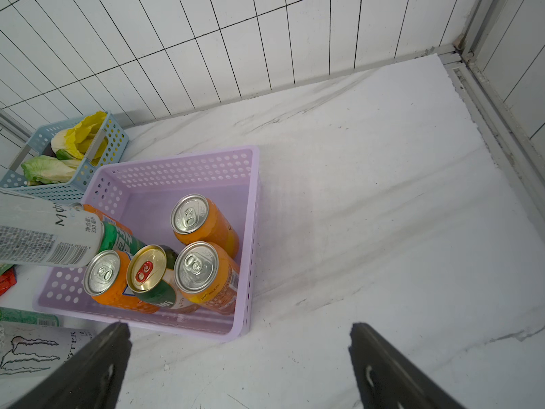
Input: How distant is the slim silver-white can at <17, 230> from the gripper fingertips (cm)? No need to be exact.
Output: 27 cm
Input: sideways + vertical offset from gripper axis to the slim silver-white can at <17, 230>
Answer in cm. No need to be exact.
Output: left: 23 cm / down: 4 cm
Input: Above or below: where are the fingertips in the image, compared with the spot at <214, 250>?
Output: below
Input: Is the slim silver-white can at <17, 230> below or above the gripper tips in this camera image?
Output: above
